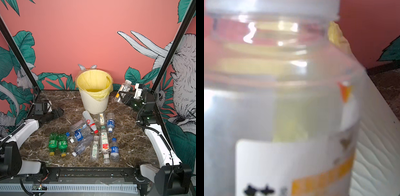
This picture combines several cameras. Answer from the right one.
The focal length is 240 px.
Find the distance between the spot at (370, 122) and the camera. No need to be exact.

The spot at (370, 122) is at a depth of 34 cm.

Checking: how far is the spot at (376, 178) from my camera right now? No need to be exact.

The spot at (376, 178) has a depth from the camera of 37 cm.

Find the distance between the spot at (397, 59) and the camera. No need to be exact.

In camera coordinates, the spot at (397, 59) has a depth of 57 cm.

What's the range from the camera to the spot at (254, 194)? No need to be exact.

The depth of the spot at (254, 194) is 6 cm.

